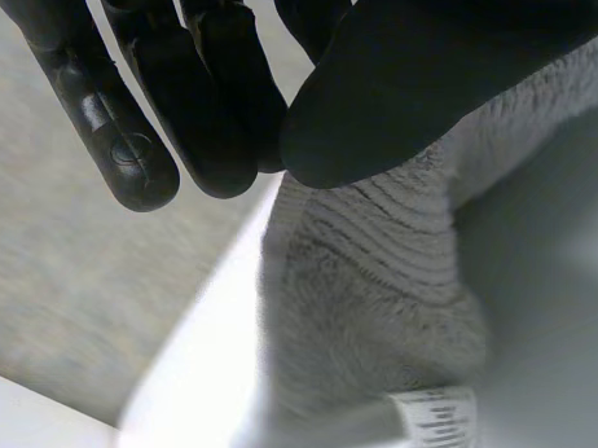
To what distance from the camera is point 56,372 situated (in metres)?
0.625

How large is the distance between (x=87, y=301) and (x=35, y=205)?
132mm

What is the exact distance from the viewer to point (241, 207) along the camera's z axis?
2.117ft

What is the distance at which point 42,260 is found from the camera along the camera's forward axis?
23.28 inches

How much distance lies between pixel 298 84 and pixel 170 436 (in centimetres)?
42.5

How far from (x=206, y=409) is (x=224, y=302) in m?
0.139

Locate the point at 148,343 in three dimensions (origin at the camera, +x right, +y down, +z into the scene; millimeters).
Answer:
(-194, 153, 650)

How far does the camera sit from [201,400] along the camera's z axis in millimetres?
456

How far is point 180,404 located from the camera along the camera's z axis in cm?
49.5

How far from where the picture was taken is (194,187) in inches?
24.58

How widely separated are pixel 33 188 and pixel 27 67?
0.135 metres

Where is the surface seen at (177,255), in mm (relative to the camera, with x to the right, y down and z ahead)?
(-153, 40, 637)

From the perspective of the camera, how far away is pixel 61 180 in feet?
1.896

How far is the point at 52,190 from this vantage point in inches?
22.73

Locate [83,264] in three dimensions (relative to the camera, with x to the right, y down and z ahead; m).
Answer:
(-0.261, 0.049, 0.606)

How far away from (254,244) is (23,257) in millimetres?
272

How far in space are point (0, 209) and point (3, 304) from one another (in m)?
0.116

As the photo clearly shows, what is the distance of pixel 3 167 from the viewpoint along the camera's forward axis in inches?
21.93
